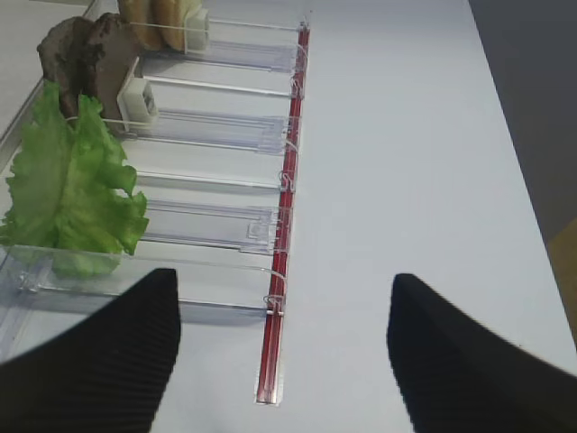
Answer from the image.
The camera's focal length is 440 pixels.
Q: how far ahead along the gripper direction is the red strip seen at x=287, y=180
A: Approx. 0.241m.
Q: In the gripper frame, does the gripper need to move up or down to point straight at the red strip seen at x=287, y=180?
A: Down.
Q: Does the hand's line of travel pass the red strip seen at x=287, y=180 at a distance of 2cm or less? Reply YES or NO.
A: NO.
